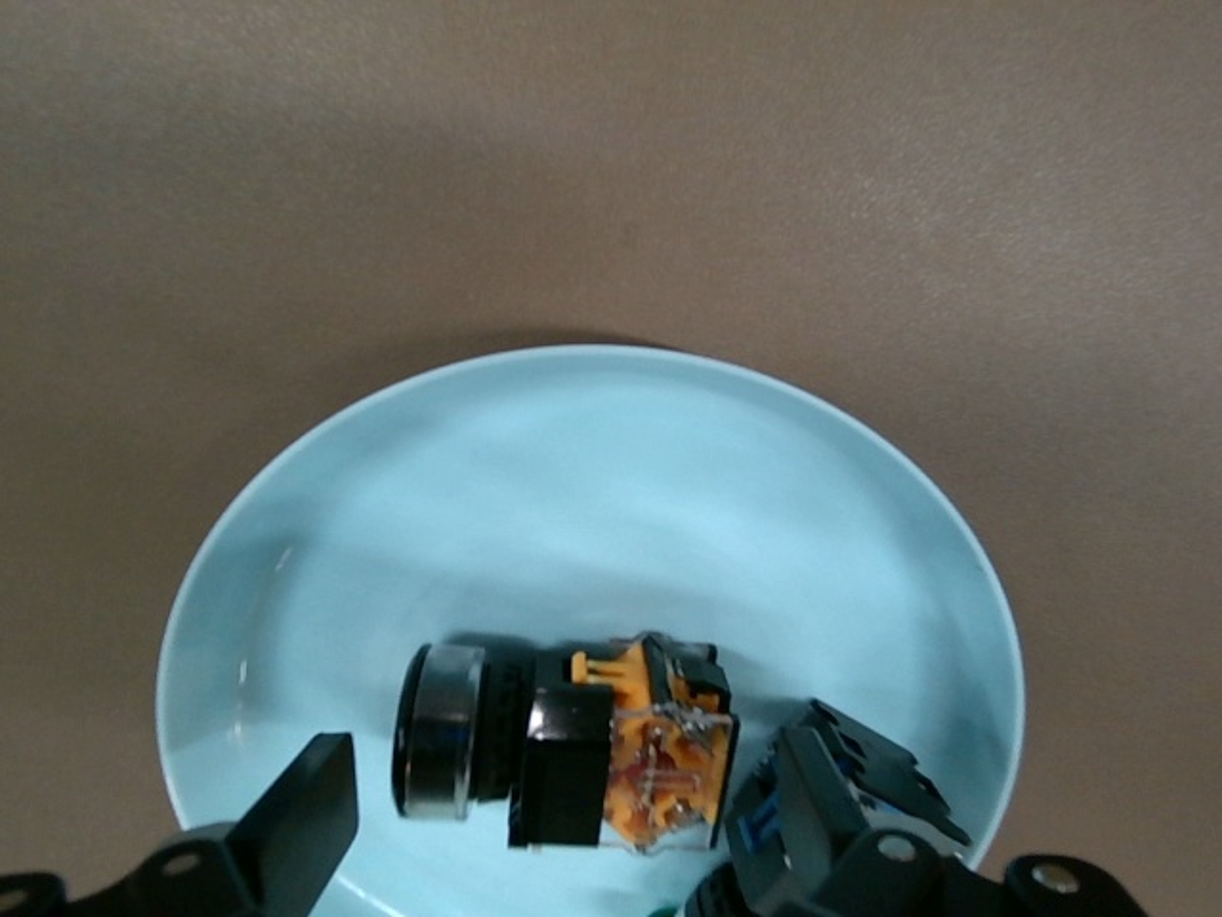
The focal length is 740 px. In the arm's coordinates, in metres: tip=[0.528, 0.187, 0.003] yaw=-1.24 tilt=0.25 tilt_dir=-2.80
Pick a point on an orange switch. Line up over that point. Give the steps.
Orange switch: at (569, 744)
Spot straight below the gripper: (570, 746)
Offset right in the picture ≈ 0.000 m
Offset up in the picture ≈ 0.014 m
Picture right, in the arm's axes = (cos(yaw), sin(yaw)) = (cos(-1.24), sin(-1.24)) = (0.325, -0.946)
Picture up, in the arm's axes = (-sin(yaw), cos(yaw)) = (0.946, 0.325)
Move = offset right · picture right + offset up · picture up = 0.000 · (0.325, -0.946) + 0.014 · (0.946, 0.325) = (0.013, 0.005) m
New position = tip + move = (0.528, 0.187) + (0.013, 0.005) = (0.541, 0.192) m
Length of the move = √(0.013² + 0.005²) = 0.014 m
Lined up to begin with (within 0.02 m)? 0.014 < 0.02, so yes
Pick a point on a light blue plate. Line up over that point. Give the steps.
Light blue plate: at (573, 476)
Spot straight below the gripper: (570, 746)
Offset right in the picture ≈ 0.002 m
Offset up in the picture ≈ 0.059 m
Picture right, in the arm's axes = (cos(yaw), sin(yaw)) = (cos(-1.24), sin(-1.24)) = (0.325, -0.946)
Picture up, in the arm's axes = (-sin(yaw), cos(yaw)) = (0.946, 0.325)
Move = offset right · picture right + offset up · picture up = 0.002 · (0.325, -0.946) + 0.059 · (0.946, 0.325) = (0.056, 0.017) m
New position = tip + move = (0.528, 0.187) + (0.056, 0.017) = (0.584, 0.204) m
Length of the move = √(0.056² + 0.017²) = 0.059 m
Lined up to begin with (within 0.02 m)? 0.059 ≥ 0.02, so no
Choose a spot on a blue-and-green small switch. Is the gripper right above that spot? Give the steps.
Blue-and-green small switch: at (902, 780)
Spot straight below the gripper: (570, 746)
Offset right in the picture ≈ 0.073 m
Offset up in the picture ≈ -0.008 m
Picture right, in the arm's axes = (cos(yaw), sin(yaw)) = (cos(-1.24), sin(-1.24)) = (0.325, -0.946)
Picture up, in the arm's axes = (-sin(yaw), cos(yaw)) = (0.946, 0.325)
Move = offset right · picture right + offset up · picture up = 0.073 · (0.325, -0.946) + (-0.008) · (0.946, 0.325) = (0.016, -0.072) m
New position = tip + move = (0.528, 0.187) + (0.016, -0.072) = (0.544, 0.115) m
Length of the move = √(0.016² + (-0.072)²) = 0.074 m
Lined up (within 0.02 m)? 0.074 ≥ 0.02, so no
